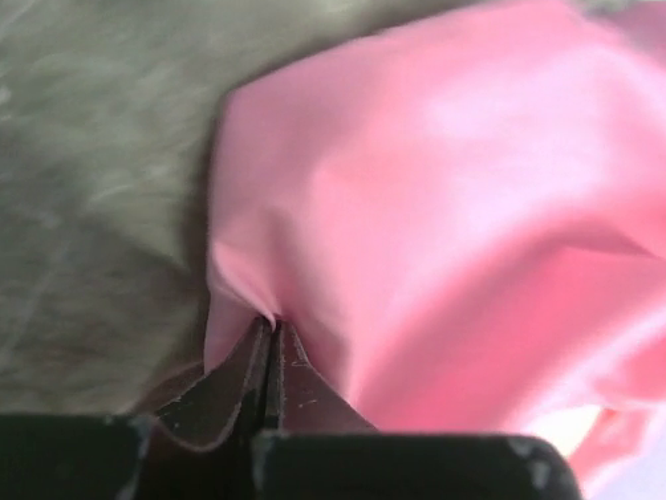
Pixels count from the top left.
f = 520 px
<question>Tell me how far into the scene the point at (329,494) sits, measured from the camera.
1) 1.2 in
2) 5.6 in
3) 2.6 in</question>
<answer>1)</answer>
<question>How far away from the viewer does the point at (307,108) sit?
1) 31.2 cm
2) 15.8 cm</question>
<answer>2)</answer>
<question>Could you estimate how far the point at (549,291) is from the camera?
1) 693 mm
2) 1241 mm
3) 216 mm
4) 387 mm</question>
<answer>3)</answer>
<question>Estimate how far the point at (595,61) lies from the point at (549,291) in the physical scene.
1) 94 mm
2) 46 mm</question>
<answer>1)</answer>
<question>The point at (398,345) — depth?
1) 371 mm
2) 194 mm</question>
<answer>2)</answer>
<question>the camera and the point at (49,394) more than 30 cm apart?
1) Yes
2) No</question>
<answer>2)</answer>
